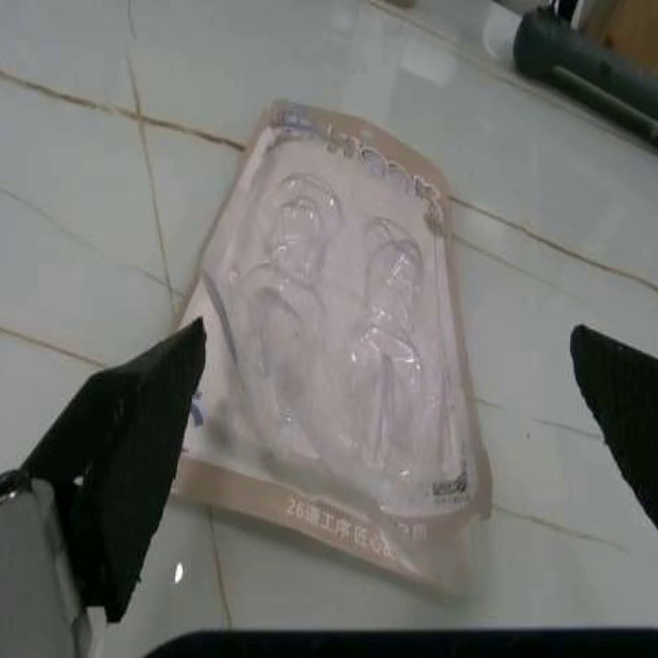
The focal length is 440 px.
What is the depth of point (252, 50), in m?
0.283
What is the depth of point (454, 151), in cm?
28.8
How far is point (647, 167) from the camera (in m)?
0.383
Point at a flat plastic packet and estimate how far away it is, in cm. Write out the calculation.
Location: (339, 342)
Endpoints: (195, 284), (471, 381)
Apparent size = √((471 - 195)² + (381 - 284)²) = 293 px
Physical size ≈ 11.0 cm
Depth = focal length · physical size / apparent size = 440 · 11.0 / 293 = 16.5 cm
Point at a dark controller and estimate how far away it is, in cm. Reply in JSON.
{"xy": [627, 82], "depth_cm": 40.1}
